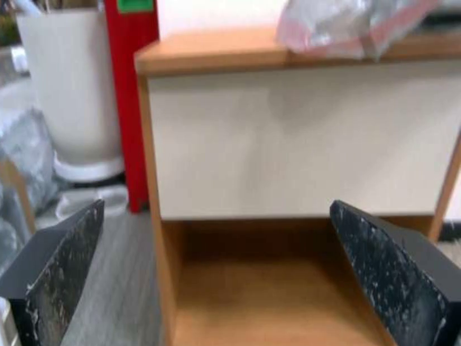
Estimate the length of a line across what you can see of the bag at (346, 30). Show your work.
True span ≈ 13.3 cm
Edge pixels: (277, 30), (411, 30)
Apparent span = 411 − 277 = 134 px
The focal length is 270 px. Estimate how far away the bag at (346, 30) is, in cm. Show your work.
Distance = focal length × true span / apparent span = 270 × 13.3 / 134 = 26.8 cm
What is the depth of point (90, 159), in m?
1.014
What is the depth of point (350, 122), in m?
0.315
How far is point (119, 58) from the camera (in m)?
0.773
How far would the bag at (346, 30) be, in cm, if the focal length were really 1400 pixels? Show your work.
Distance = focal length × true span / apparent span = 1400 × 13.3 / 134 = 139.0 cm
